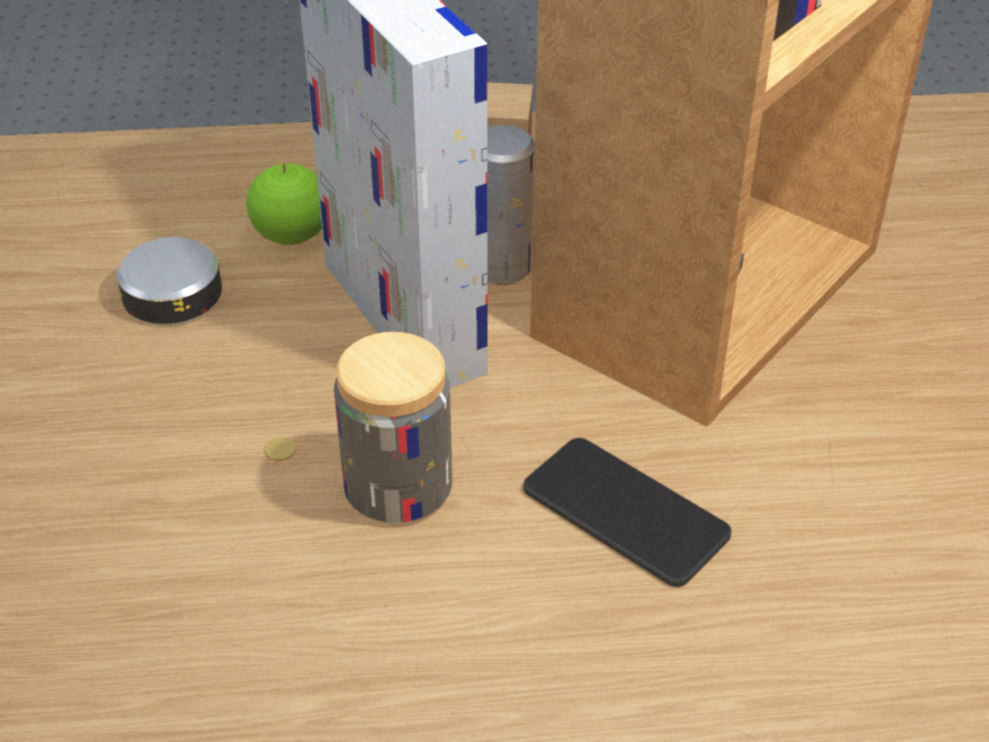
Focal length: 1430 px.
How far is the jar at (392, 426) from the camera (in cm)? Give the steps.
Actual span ≈ 13.7 cm
Edge pixels: (390, 332), (395, 521)
Span in the image = sqrt((395 - 390)^2 + (521 - 332)^2) = 189 px
Depth = focal length * actual span / span in the image = 1430 * 13.7 / 189 = 103.7 cm
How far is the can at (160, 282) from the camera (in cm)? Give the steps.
Actual span ≈ 8.3 cm
Edge pixels: (120, 291), (220, 271)
Span in the image = sqrt((220 - 120)^2 + (291 - 271)^2) = 102 px
Depth = focal length * actual span / span in the image = 1430 * 8.3 / 102 = 116.4 cm
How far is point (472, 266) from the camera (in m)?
1.07
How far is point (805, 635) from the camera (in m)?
0.96
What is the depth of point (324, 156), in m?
1.16
